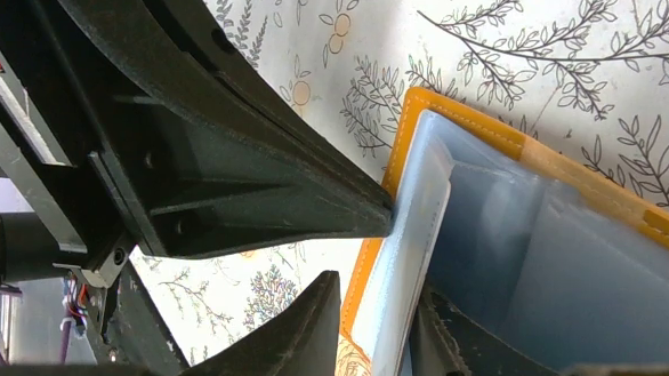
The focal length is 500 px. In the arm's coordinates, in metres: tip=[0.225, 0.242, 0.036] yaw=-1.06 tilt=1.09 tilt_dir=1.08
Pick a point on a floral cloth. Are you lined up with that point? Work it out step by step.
Floral cloth: pixel (658, 54)
Where the gripper would land, going straight down: (437, 271)
Offset right in the image ≈ 0.069 m
Offset up in the image ≈ 0.060 m
Image right, in the arm's axes = (cos(yaw), sin(yaw)) = (cos(-1.06), sin(-1.06)) = (0.489, -0.872)
Image up, in the arm's axes = (-sin(yaw), cos(yaw)) = (0.872, 0.489)
Move = offset right · image right + offset up · image up = 0.069 · (0.489, -0.872) + 0.060 · (0.872, 0.489) = (0.086, -0.031) m
Goal = tip + move = (0.225, 0.242) + (0.086, -0.031) = (0.311, 0.211) m
Distance to move = √(0.086² + (-0.031)²) = 0.091 m
Lined up (within 0.02 m)? 0.091 ≥ 0.02, so no
